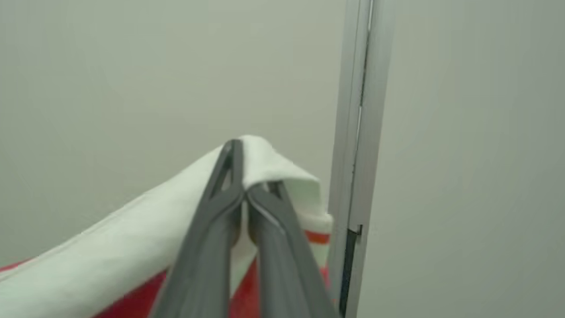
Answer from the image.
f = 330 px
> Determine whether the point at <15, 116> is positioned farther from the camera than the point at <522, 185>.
yes
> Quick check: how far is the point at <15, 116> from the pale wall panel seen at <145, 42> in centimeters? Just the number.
42.1
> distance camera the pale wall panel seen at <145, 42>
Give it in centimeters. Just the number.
63.9
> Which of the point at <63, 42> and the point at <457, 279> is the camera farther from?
point at <63, 42>
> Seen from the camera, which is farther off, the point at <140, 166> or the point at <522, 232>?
point at <140, 166>
